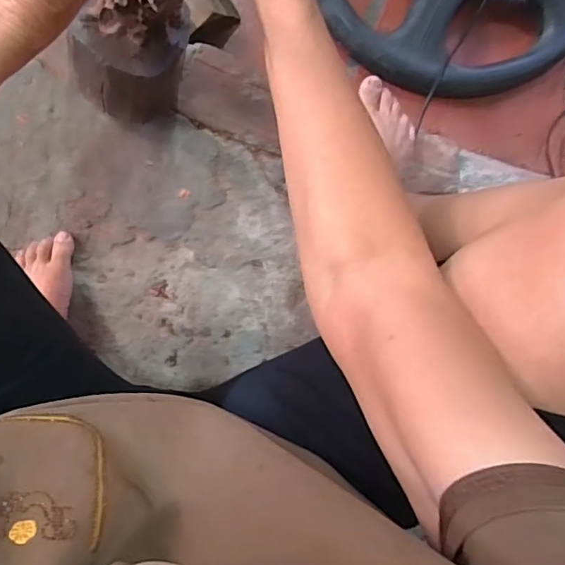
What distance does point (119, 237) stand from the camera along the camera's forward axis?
0.63 meters

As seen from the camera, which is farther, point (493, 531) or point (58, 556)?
point (493, 531)

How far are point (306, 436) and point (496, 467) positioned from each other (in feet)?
0.57

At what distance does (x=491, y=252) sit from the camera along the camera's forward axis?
1.090 feet

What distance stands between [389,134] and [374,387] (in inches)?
18.08

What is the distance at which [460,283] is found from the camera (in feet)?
1.11

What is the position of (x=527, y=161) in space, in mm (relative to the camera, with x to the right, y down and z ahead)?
(332, -175, 834)

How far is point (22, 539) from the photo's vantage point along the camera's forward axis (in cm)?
19.0

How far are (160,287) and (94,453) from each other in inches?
16.50

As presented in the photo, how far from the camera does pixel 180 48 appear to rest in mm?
505

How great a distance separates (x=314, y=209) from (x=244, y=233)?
33.9 cm

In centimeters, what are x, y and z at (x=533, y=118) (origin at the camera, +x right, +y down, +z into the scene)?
(34.0, -23.6, 83.5)

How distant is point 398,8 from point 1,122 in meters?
0.57

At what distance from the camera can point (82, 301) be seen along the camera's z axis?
0.62 m

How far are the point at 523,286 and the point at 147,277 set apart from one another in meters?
0.45

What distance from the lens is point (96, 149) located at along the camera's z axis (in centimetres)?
60.7

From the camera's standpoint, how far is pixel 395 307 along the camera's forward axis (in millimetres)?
294

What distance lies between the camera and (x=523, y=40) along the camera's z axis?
2.648ft

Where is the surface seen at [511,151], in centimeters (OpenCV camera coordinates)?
(31.1, -19.0, 83.6)
